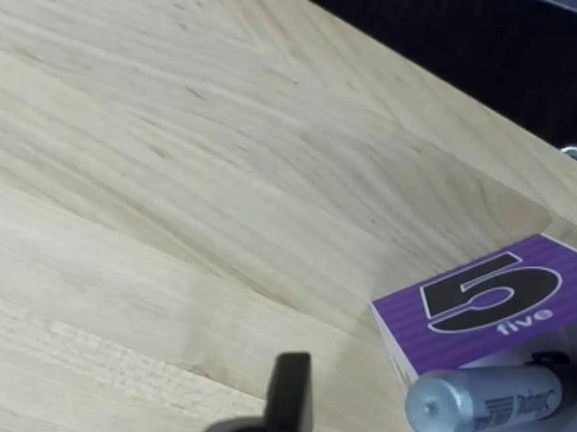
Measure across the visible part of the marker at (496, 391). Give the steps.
True span ≈ 1.8 cm
Edge pixels: (493, 367), (502, 425)
Apparent span = sqrt((502 - 493)^2 + (425 - 367)^2) = 59 px
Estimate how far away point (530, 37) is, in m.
1.109
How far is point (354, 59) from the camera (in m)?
0.251
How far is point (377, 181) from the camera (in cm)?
26.6
